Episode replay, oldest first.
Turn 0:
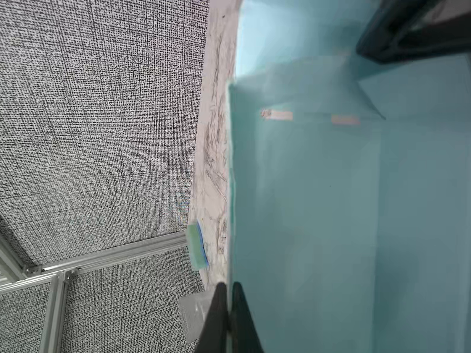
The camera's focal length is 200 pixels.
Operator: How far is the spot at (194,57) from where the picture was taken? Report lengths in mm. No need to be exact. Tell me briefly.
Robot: The camera is separated from the spot at (194,57) by 419mm.
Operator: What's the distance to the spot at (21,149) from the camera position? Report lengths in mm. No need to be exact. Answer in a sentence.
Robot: The image puts the spot at (21,149) at a depth of 380mm.
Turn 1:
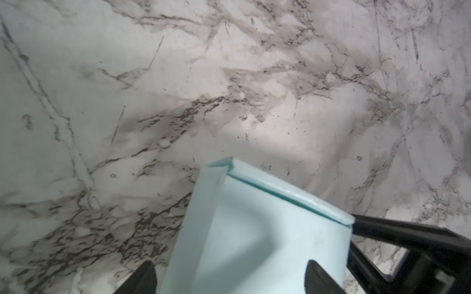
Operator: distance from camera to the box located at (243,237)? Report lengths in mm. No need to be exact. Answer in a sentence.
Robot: The distance from the camera to the box located at (243,237) is 98mm.
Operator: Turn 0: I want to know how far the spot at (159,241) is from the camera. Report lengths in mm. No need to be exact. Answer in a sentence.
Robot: In camera coordinates, the spot at (159,241) has a depth of 697mm.
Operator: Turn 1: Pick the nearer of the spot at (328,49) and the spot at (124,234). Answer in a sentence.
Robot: Comparing the spot at (328,49) and the spot at (124,234), the smaller distance from the camera belongs to the spot at (124,234).
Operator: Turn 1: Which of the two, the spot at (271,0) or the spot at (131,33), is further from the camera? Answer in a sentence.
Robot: Between the spot at (271,0) and the spot at (131,33), the one lying at greater depth is the spot at (271,0).
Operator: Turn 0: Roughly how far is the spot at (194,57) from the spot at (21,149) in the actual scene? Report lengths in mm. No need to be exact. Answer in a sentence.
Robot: The vector from the spot at (194,57) to the spot at (21,149) has a length of 391mm.
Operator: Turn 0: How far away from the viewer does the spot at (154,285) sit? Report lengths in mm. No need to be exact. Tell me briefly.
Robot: The spot at (154,285) sits 623mm from the camera.
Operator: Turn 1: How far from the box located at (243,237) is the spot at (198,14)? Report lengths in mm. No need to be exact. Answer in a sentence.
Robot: In the real scene, the spot at (198,14) and the box located at (243,237) are separated by 138mm, point to point.
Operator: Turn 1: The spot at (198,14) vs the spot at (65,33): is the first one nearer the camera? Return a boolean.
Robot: false
